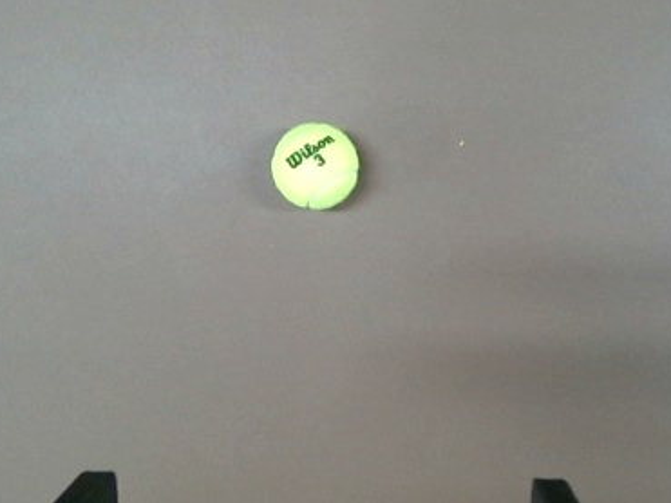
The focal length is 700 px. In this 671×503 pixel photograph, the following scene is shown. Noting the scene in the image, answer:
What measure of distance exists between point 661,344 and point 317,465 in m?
0.32

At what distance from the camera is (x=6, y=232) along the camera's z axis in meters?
0.62

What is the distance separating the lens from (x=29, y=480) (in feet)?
2.11

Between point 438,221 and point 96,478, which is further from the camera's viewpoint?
point 438,221

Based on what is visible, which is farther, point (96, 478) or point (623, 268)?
point (623, 268)

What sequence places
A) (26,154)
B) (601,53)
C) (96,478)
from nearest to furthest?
(96,478) < (601,53) < (26,154)

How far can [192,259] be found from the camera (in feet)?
2.01

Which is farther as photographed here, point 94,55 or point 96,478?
point 94,55

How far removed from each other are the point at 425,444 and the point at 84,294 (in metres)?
0.33

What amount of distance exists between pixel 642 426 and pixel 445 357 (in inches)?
7.26

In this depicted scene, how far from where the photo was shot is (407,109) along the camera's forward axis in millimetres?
587

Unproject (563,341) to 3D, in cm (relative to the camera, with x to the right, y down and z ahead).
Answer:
(19.8, 7.7, 59.8)

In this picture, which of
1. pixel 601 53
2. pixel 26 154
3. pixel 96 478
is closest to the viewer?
pixel 96 478

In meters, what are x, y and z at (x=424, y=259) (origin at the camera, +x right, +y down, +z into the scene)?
(0.076, 0.007, 0.599)

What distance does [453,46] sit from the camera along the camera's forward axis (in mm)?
580

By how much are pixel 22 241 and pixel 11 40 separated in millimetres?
171

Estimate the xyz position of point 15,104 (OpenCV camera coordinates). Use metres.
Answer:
(-0.273, -0.126, 0.609)

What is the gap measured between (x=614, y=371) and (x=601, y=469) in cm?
8.9

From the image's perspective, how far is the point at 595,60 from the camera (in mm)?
573

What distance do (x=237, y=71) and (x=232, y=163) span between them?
0.254ft

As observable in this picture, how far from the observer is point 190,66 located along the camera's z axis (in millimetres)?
596

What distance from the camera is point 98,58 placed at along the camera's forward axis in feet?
1.97

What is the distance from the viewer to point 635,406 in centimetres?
59.9
